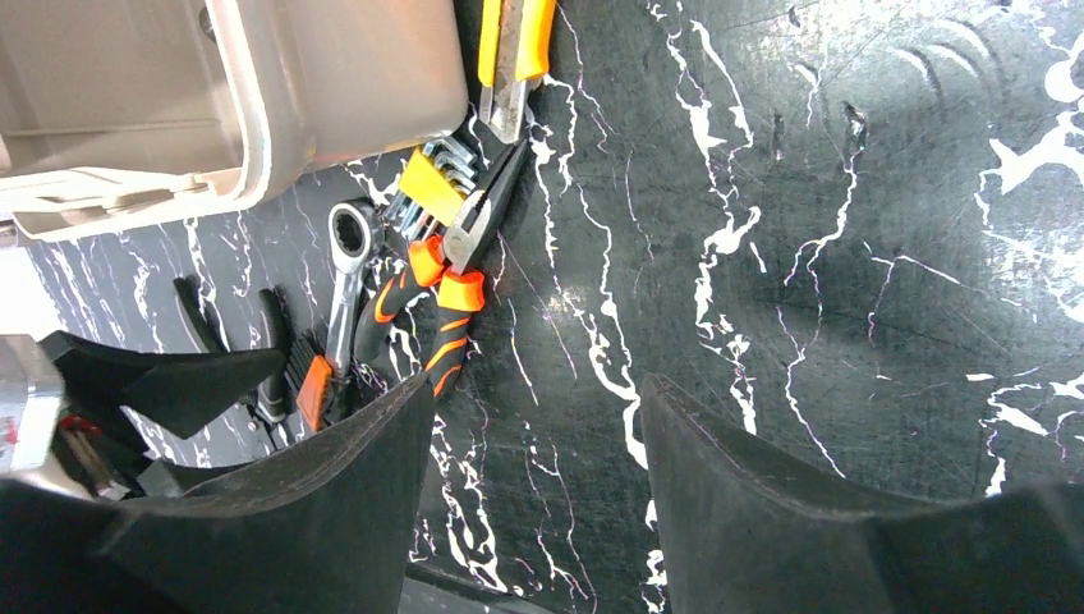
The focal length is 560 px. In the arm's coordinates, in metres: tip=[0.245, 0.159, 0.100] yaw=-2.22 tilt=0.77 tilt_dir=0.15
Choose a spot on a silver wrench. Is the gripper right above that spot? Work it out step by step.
Silver wrench: at (352, 218)
Spot straight below the gripper: (648, 289)
Offset right in the picture ≈ -0.168 m
Offset up in the picture ≈ 0.012 m
Picture right, in the arm's axes = (cos(yaw), sin(yaw)) = (cos(-2.22), sin(-2.22)) = (-0.605, -0.797)
Picture up, in the arm's axes = (-sin(yaw), cos(yaw)) = (0.797, -0.605)
Move = offset right · picture right + offset up · picture up = -0.168 · (-0.605, -0.797) + 0.012 · (0.797, -0.605) = (0.111, 0.127) m
New position = tip + move = (0.245, 0.159) + (0.111, 0.127) = (0.356, 0.286) m
Length of the move = √(0.111² + 0.127²) = 0.169 m
Lined up (within 0.02 m)? 0.169 ≥ 0.02, so no
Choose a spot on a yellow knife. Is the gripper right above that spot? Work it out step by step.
Yellow knife: at (520, 64)
Spot straight below the gripper: (648, 289)
Offset right in the picture ≈ -0.047 m
Offset up in the picture ≈ 0.082 m
Picture right, in the arm's axes = (cos(yaw), sin(yaw)) = (cos(-2.22), sin(-2.22)) = (-0.605, -0.797)
Picture up, in the arm's axes = (-sin(yaw), cos(yaw)) = (0.797, -0.605)
Move = offset right · picture right + offset up · picture up = -0.047 · (-0.605, -0.797) + 0.082 · (0.797, -0.605) = (0.094, -0.012) m
New position = tip + move = (0.245, 0.159) + (0.094, -0.012) = (0.339, 0.147) m
Length of the move = √(0.094² + (-0.012)²) = 0.095 m
Lined up (within 0.02 m)? 0.095 ≥ 0.02, so no
